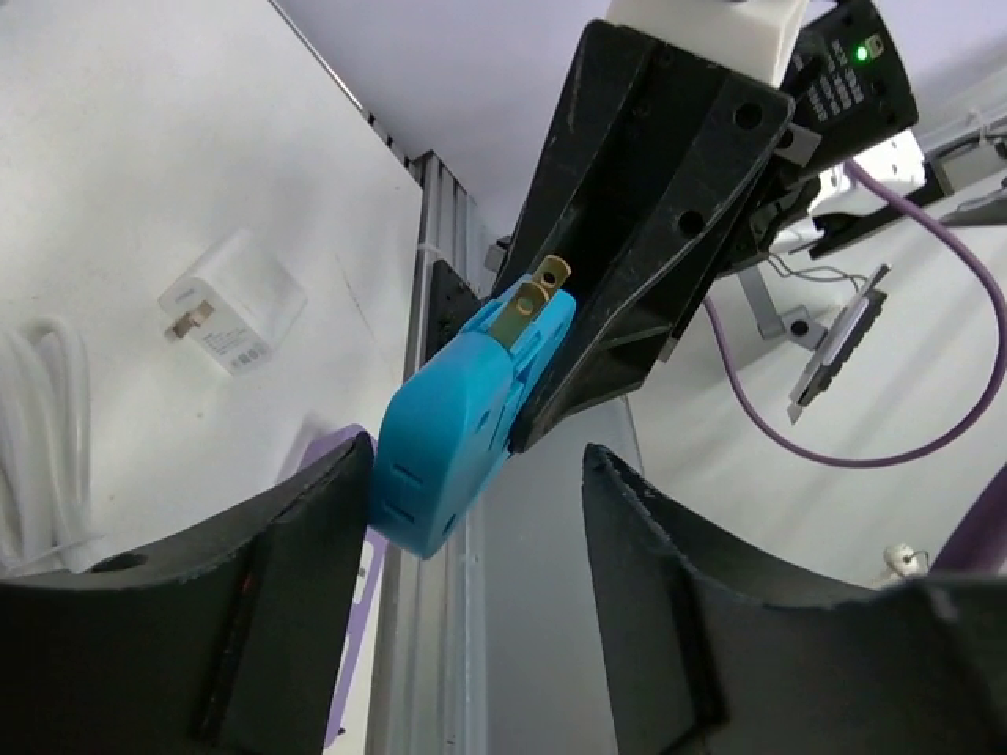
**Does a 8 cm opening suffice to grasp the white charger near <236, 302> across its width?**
yes

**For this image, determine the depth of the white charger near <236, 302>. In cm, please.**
approximately 29.7 cm

